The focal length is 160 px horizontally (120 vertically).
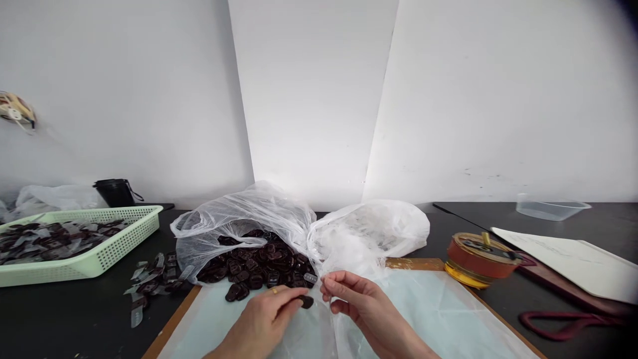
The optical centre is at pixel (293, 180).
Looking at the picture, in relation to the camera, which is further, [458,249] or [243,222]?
[243,222]

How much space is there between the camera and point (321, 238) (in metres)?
0.395

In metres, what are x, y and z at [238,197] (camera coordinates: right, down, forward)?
(-0.189, 0.078, 0.543)

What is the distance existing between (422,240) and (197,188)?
84.7 centimetres

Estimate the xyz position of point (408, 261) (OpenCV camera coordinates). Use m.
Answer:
(0.288, 0.270, 0.393)

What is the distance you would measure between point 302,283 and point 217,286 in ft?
0.601

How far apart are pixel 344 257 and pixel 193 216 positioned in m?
0.448

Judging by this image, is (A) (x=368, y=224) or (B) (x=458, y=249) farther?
(A) (x=368, y=224)

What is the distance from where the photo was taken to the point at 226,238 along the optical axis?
0.454 metres

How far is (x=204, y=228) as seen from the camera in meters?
0.420

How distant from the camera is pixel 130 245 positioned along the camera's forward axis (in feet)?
1.432

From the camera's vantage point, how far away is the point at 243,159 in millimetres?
622

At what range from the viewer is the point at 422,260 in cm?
39.9

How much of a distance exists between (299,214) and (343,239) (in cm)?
14.3

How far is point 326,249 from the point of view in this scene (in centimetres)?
37.8

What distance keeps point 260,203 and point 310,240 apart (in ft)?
0.668

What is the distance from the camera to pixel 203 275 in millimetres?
345

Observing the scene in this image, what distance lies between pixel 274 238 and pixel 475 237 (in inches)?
18.34

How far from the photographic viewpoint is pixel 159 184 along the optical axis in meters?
0.741

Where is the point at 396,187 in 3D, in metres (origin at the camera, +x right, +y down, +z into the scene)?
(0.466, 0.042, 0.708)
